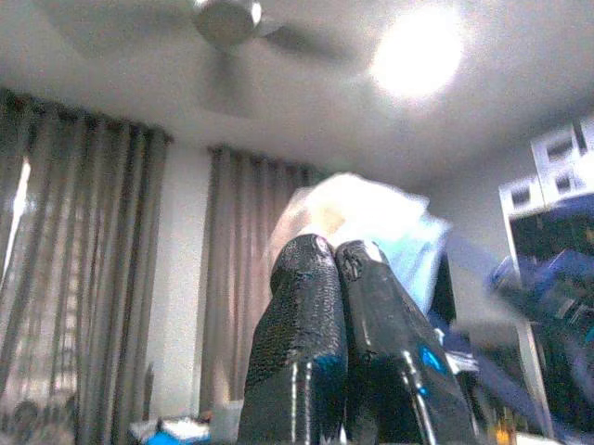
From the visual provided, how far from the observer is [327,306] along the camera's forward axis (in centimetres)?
6.6

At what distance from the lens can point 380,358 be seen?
0.197 ft

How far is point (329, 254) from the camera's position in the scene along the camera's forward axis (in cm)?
8.2

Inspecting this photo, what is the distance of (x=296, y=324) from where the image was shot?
2.45 inches

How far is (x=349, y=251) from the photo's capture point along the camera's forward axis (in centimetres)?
8.4

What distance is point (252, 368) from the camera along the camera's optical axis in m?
0.062

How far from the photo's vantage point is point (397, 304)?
6.7 centimetres

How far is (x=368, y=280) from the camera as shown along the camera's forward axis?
73 millimetres

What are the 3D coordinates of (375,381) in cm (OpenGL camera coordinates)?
(1.2, -2.5, -5.9)

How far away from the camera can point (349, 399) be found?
6.1 centimetres
